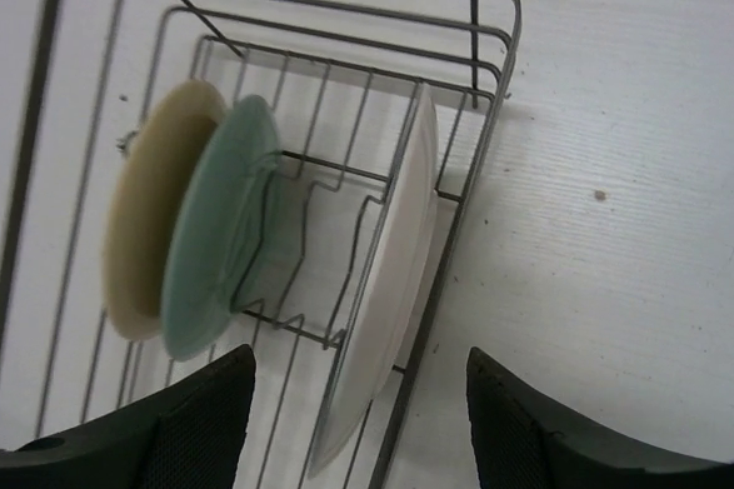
Give the along-axis distance from the fingertip plane to the teal plate at (221, 231). A rough figure will do. -> about 90 millimetres
In gripper-forward terms, how far away is the tan plate at (171, 140) from the tips? A rough figure will do. -> about 128 millimetres
Before grasping the tan plate at (171, 140), should you move the gripper right? -> no
Relative to the gripper, is the teal plate at (221, 231) on the left? -> yes
